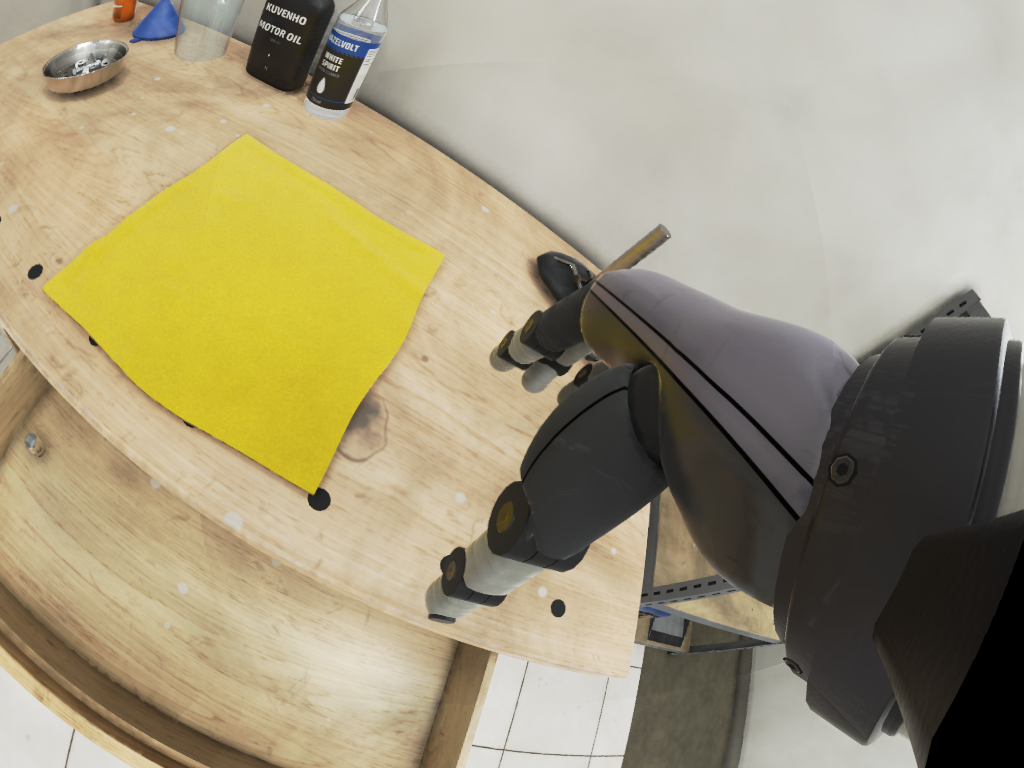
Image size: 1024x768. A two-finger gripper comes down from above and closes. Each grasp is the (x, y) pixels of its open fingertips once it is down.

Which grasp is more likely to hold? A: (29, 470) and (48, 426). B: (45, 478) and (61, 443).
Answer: A

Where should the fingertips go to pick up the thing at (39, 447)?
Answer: [[30, 462], [46, 433]]

